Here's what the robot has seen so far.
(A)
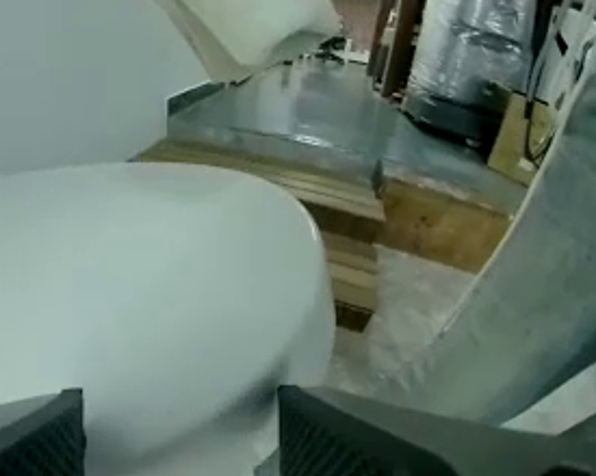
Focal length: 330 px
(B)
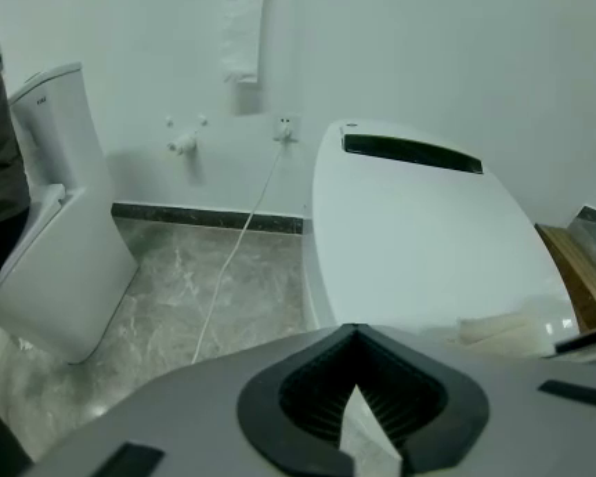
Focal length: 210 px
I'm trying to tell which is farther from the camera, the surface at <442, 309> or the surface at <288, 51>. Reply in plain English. The surface at <288, 51> is further away.
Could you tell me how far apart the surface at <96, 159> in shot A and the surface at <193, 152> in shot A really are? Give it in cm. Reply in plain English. Looks like 47 cm.
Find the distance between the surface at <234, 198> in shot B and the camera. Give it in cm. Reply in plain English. Close to 84 cm.
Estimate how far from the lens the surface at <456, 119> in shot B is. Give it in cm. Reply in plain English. 46 cm or so.
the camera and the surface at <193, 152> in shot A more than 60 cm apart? yes
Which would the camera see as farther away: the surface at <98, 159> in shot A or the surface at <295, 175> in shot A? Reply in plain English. The farther one is the surface at <295, 175> in shot A.
